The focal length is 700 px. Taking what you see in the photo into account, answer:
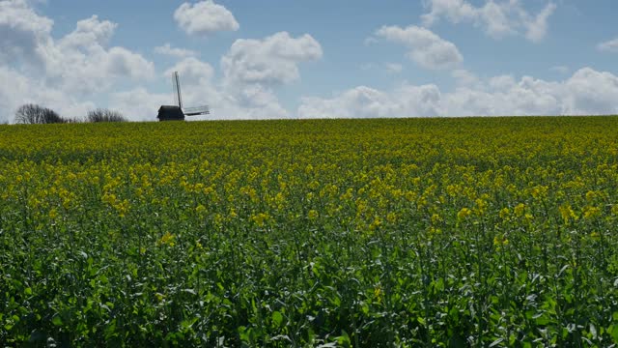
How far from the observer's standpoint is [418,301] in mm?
5980

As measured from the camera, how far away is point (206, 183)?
1836 centimetres

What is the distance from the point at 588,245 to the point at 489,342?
8.42 ft

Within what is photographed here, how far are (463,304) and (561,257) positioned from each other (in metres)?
1.34

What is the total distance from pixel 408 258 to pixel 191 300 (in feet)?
7.41

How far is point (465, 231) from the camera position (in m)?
8.75

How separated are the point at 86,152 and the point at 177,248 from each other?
1043 inches

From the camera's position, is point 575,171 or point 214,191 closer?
point 214,191

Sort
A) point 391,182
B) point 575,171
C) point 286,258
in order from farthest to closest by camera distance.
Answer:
point 575,171
point 391,182
point 286,258

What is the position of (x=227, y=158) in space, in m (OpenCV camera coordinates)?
(-3.33, -0.65, 28.55)

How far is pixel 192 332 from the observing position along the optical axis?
6.04 meters

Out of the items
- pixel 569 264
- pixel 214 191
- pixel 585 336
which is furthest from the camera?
pixel 214 191

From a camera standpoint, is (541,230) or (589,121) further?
(589,121)

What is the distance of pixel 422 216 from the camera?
35.9 ft

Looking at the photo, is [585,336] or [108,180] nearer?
[585,336]

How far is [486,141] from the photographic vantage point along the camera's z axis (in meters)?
33.7

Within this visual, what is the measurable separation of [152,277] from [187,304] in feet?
2.60

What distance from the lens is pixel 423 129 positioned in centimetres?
4519

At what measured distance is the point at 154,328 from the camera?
6590 millimetres

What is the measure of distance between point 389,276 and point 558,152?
77.0 feet

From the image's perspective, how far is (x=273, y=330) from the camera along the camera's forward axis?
5.94 m

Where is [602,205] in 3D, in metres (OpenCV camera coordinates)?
(5.00, 0.54, 11.94)

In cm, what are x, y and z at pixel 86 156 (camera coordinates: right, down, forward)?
(-1007, -81, 3164)
